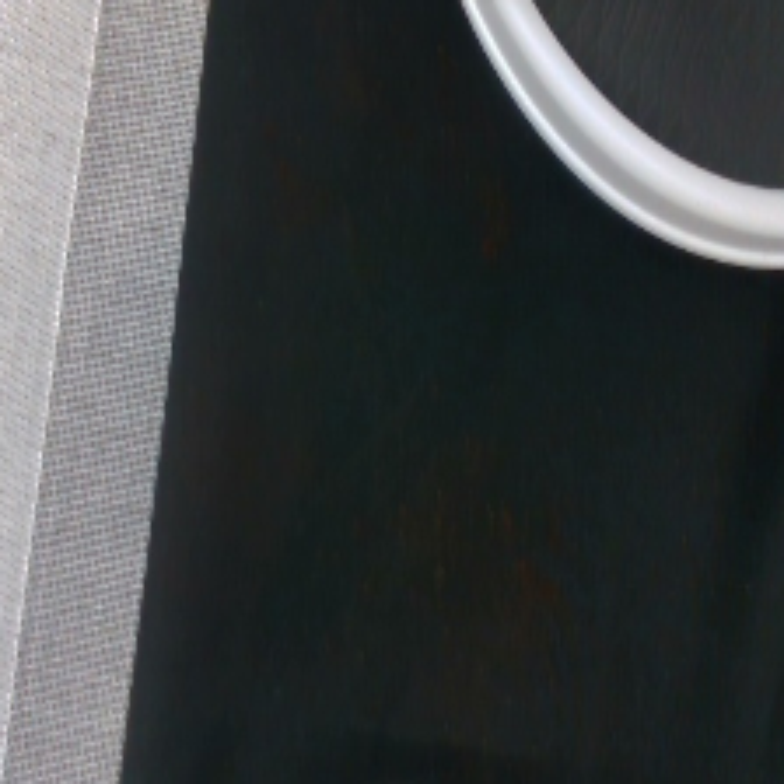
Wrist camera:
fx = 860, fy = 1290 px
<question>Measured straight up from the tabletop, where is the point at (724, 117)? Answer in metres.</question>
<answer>0.016 m</answer>
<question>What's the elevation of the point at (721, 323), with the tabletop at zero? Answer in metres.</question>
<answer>0.000 m</answer>
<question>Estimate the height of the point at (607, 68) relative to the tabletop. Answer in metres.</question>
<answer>0.017 m</answer>
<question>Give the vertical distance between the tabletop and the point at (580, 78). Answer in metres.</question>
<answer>0.024 m</answer>
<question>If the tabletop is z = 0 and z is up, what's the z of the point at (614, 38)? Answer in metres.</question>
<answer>0.017 m</answer>
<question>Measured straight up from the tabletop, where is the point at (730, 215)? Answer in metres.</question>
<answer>0.020 m</answer>
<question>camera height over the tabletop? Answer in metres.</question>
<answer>0.339 m</answer>
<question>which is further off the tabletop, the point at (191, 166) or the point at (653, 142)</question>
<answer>the point at (653, 142)</answer>
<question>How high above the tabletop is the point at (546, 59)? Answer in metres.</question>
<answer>0.024 m</answer>
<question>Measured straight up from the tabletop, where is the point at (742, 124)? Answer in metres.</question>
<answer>0.016 m</answer>
